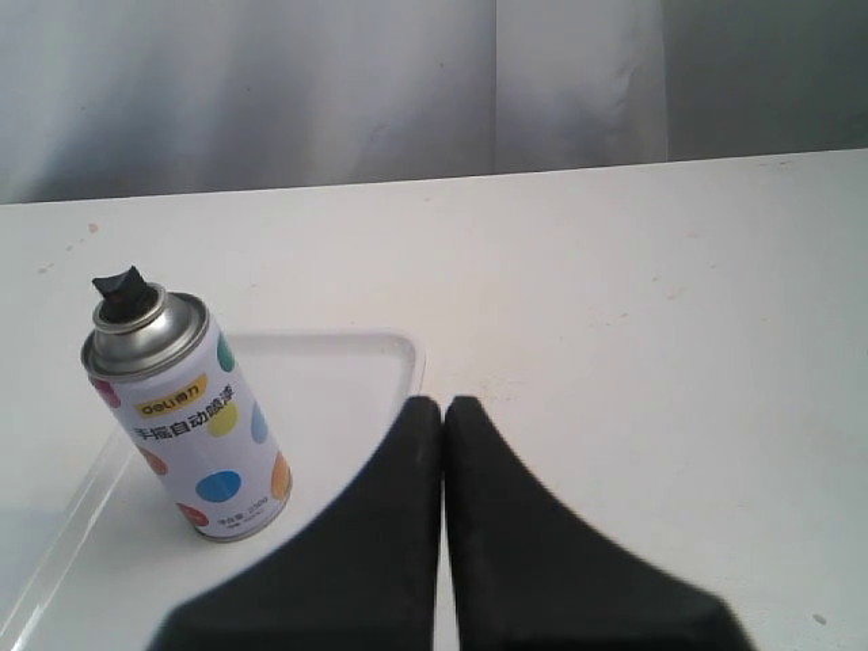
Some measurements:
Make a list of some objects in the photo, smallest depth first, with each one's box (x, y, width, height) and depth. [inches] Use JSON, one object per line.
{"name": "white spray paint can", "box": [81, 267, 211, 274], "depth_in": 11.7}
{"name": "white plastic tray", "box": [0, 331, 425, 320], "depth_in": 14.7}

